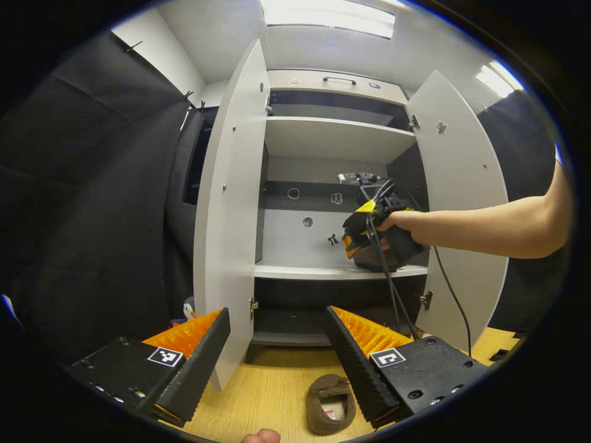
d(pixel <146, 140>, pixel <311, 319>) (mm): 1049
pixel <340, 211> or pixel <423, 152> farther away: pixel <340, 211>
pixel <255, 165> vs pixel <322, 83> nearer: pixel <255, 165>
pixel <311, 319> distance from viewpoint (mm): 526
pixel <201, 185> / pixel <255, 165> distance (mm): 228
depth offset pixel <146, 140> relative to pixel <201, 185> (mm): 430
